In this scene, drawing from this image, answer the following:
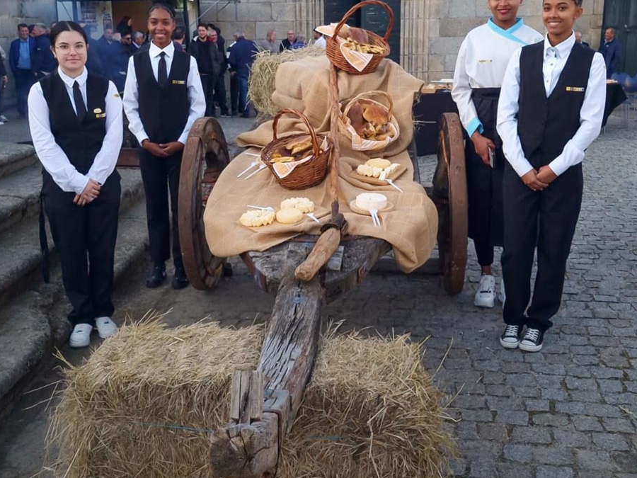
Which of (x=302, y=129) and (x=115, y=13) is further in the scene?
(x=115, y=13)

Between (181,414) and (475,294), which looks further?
(475,294)

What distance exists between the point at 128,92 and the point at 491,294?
2.76 m

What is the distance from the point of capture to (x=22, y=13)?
46.3 ft

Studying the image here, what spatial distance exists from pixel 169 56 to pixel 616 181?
18.3ft

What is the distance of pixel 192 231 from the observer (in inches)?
175

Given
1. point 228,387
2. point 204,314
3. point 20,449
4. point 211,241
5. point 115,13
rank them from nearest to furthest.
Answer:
point 228,387, point 20,449, point 211,241, point 204,314, point 115,13

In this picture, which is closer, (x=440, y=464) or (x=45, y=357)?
(x=440, y=464)

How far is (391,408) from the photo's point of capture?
2453 millimetres

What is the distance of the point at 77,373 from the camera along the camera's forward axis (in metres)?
2.70

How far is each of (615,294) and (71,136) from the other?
3606mm

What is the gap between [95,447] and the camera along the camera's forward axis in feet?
8.87

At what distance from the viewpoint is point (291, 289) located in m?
3.14

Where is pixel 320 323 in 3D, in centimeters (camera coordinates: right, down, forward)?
(1, 34, 292)

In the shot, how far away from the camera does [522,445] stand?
3202mm

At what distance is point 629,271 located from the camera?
5.33 m

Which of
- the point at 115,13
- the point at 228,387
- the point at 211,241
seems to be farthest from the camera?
the point at 115,13

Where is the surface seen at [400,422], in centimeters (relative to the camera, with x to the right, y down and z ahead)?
(27, 61, 245)

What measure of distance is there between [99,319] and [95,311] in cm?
6

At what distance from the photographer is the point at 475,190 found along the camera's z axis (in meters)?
4.68

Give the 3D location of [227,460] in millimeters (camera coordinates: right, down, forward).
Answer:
(-244, 595, 1962)

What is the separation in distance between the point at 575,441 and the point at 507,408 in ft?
1.21

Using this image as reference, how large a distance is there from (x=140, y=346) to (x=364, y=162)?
2438 mm
